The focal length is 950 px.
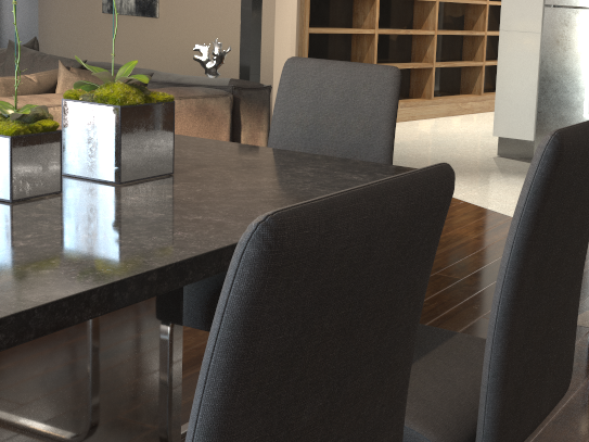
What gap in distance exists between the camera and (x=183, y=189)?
73.6 inches

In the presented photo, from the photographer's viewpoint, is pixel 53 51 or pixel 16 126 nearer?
pixel 16 126

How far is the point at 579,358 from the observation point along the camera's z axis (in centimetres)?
310

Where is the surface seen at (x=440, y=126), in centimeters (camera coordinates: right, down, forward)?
(134, -87, 871)

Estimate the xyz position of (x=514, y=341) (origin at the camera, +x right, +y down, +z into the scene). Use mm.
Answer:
(334, 185, 1441)

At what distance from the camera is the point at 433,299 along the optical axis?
370 cm

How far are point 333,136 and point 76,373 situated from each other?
37.8 inches

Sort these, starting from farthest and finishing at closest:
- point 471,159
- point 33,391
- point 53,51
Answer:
point 53,51 → point 471,159 → point 33,391

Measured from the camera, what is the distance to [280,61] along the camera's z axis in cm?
767

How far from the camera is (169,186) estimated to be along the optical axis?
6.22 feet

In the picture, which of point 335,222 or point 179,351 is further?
point 179,351

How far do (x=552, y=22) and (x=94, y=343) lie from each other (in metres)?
5.52

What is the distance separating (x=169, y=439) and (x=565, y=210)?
3.65ft

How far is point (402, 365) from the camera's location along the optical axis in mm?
1098

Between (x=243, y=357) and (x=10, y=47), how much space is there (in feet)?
16.1

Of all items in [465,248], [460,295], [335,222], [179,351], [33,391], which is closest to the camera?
[335,222]

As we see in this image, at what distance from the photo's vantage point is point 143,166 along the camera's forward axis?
1.94 meters

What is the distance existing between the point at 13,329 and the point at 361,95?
1.51 meters

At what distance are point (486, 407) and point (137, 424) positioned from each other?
0.90 meters

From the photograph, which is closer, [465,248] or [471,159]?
[465,248]

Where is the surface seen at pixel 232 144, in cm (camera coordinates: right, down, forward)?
(-15, -19, 241)

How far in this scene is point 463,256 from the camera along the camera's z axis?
4.31 m

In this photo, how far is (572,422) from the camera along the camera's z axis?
2.63m
